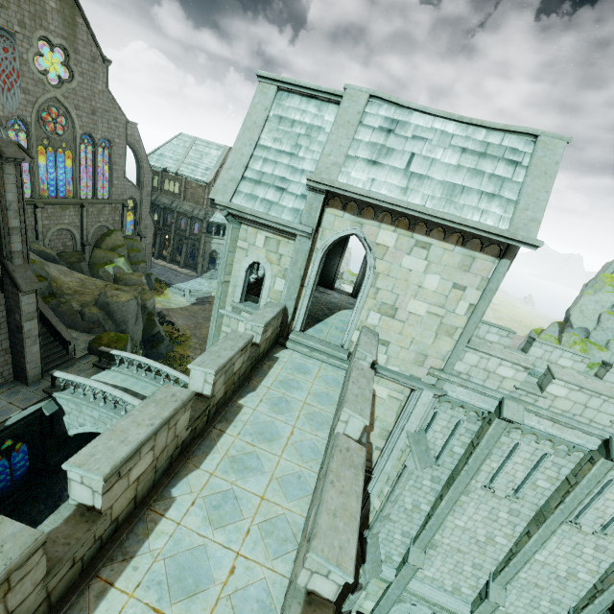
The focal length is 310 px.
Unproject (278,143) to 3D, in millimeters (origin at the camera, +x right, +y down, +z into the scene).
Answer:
(-1006, -5815, 10914)

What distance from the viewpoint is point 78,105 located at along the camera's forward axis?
30672 mm

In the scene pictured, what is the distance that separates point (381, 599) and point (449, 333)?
536 inches

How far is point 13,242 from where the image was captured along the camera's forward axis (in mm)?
14891

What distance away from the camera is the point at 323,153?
30.9 feet

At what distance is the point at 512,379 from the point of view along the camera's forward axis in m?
10.4

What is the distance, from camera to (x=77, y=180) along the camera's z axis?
109ft

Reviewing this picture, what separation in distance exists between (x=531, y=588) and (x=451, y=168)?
17.1 meters

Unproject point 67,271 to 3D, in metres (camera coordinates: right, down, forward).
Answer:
(-22.37, -3.36, 28.69)

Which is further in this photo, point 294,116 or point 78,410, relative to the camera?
point 78,410

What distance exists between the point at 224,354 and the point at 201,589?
13.6ft

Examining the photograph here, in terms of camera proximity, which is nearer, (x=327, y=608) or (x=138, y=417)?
(x=327, y=608)

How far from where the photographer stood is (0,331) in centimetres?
1617

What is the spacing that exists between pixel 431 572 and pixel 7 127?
141 ft

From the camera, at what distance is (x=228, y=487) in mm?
6047

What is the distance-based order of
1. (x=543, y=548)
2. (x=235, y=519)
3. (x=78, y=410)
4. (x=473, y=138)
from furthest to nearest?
(x=78, y=410)
(x=543, y=548)
(x=473, y=138)
(x=235, y=519)

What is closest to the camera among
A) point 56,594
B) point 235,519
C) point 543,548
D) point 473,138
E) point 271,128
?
point 56,594

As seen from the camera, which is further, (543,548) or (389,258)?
(543,548)

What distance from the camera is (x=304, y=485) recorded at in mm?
6523

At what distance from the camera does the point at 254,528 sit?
550cm

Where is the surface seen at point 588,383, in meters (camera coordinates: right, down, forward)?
(9.19, 2.49, 10.02)

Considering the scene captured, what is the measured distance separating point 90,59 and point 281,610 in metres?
44.1

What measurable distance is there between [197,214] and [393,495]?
4817 cm
